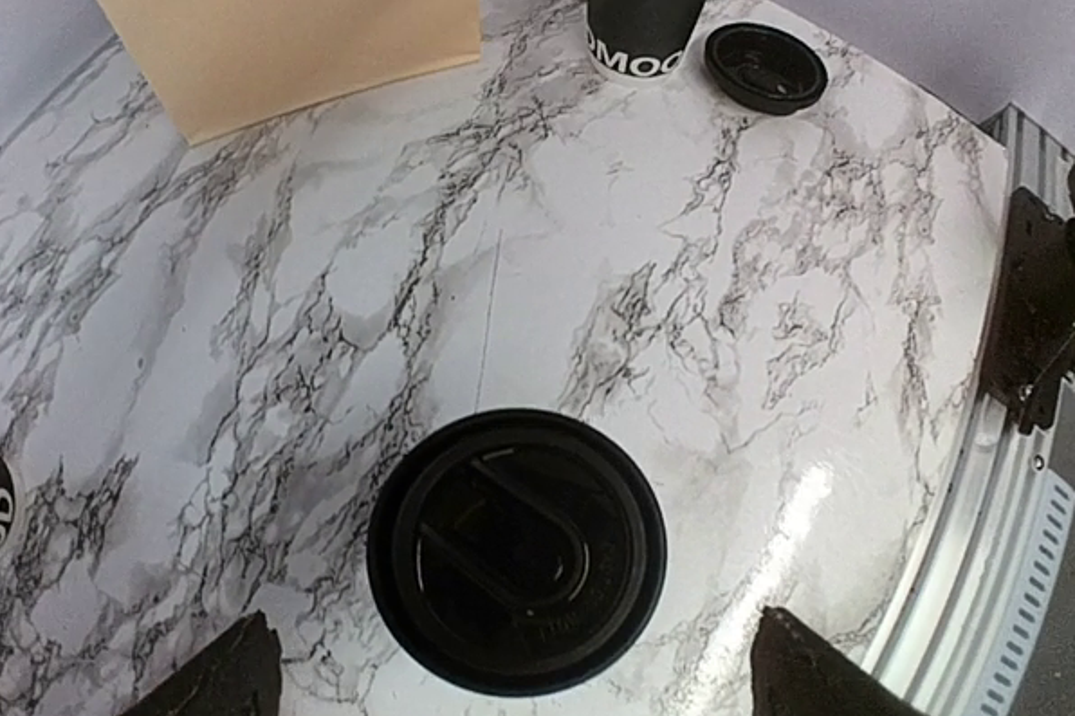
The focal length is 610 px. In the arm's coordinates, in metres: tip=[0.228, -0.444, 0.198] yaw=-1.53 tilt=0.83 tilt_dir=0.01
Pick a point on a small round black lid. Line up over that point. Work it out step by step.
Small round black lid: at (520, 536)
Going straight down, the gripper lands at: (509, 625)
Gap right in the picture ≈ 0.004 m
Gap up in the picture ≈ 0.025 m
Picture right, in the arm's axes = (cos(yaw), sin(yaw)) = (cos(-1.53), sin(-1.53)) = (0.041, -0.999)
Picture up, in the arm's axes = (-sin(yaw), cos(yaw)) = (0.999, 0.041)
Move = gap right · picture right + gap up · picture up = 0.004 · (0.041, -0.999) + 0.025 · (0.999, 0.041) = (0.025, -0.003) m
Target = tip + move = (0.228, -0.444) + (0.025, -0.003) = (0.253, -0.447) m
Length of the move = √(0.025² + (-0.003)²) = 0.025 m
Lined up already (within 0.02 m)? 0.025 ≥ 0.02, so no
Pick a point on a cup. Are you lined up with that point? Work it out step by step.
Cup: at (639, 22)
Going straight down, the gripper lands at: (509, 625)
Gap right in the picture ≈ 0.084 m
Gap up in the picture ≈ 0.312 m
Picture right, in the arm's axes = (cos(yaw), sin(yaw)) = (cos(-1.53), sin(-1.53)) = (0.041, -0.999)
Picture up, in the arm's axes = (-sin(yaw), cos(yaw)) = (0.999, 0.041)
Move = gap right · picture right + gap up · picture up = 0.084 · (0.041, -0.999) + 0.312 · (0.999, 0.041) = (0.315, -0.071) m
Target = tip + move = (0.228, -0.444) + (0.315, -0.071) = (0.543, -0.515) m
Length of the move = √(0.315² + (-0.071)²) = 0.323 m
Lined up (within 0.02 m)? 0.323 ≥ 0.02, so no
